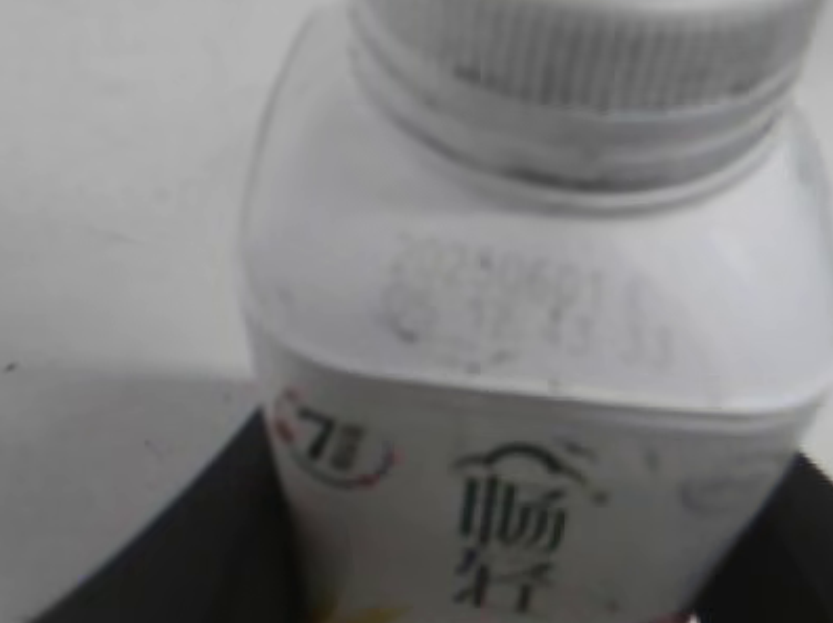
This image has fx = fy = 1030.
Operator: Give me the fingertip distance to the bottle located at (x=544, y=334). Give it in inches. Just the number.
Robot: 1.9
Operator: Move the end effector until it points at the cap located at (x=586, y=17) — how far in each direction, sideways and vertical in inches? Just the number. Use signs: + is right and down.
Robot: [0.2, -2.4]
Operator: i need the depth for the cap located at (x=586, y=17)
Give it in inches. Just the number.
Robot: 2.7
